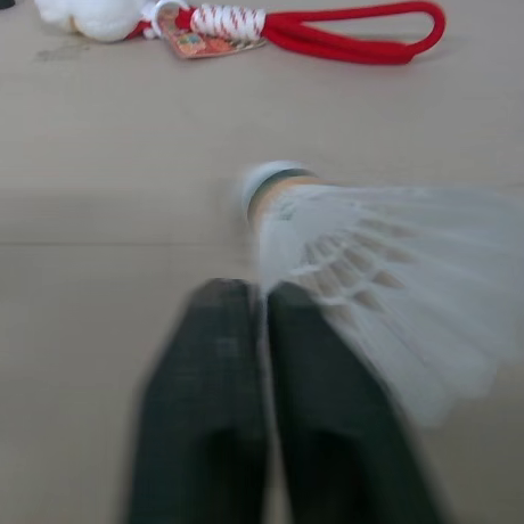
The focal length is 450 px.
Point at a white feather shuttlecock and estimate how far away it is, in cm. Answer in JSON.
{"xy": [103, 8], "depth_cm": 26.0}
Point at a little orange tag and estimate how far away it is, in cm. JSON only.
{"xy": [188, 44], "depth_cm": 24.4}
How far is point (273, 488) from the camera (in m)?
0.07
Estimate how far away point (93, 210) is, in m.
0.16
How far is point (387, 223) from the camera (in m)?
0.12
